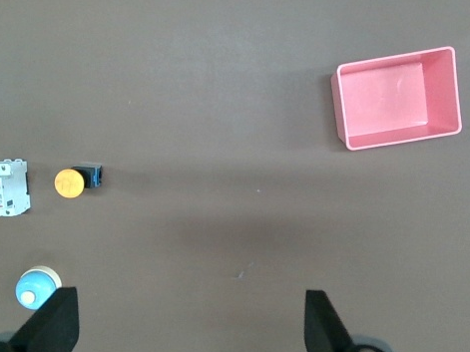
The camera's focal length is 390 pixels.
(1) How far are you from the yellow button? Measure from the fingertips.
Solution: 392 mm
